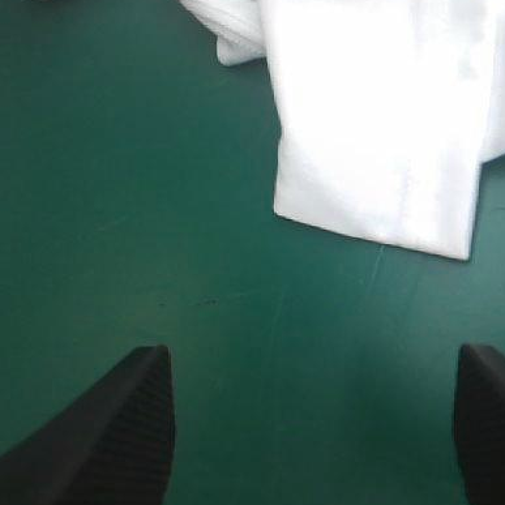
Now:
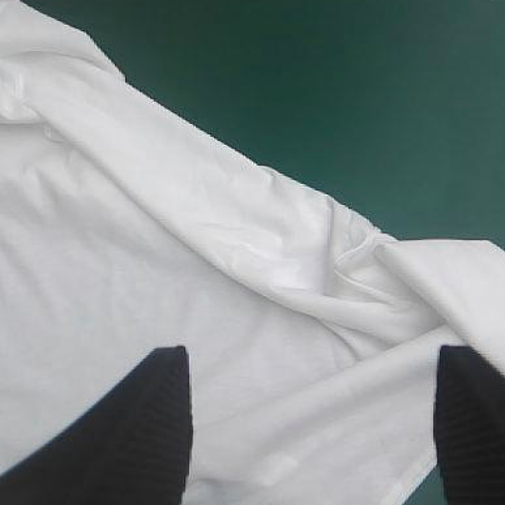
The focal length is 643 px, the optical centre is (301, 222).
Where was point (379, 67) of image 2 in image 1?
out of view
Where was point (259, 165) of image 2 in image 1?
out of view
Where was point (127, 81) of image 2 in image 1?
out of view
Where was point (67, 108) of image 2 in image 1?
out of view
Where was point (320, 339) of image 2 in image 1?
out of view
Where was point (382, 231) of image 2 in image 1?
out of view
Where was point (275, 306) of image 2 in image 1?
out of view
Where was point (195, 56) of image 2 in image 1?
out of view
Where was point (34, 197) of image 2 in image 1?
out of view
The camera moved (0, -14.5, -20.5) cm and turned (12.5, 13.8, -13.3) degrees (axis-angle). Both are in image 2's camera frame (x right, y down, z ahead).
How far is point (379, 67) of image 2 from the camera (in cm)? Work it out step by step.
Same point in image 1: out of view, so can't triangulate
Estimated depth ≈ 56.2 cm
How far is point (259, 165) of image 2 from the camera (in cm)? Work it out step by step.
Same point in image 1: out of view, so can't triangulate
Estimated depth ≈ 52.3 cm
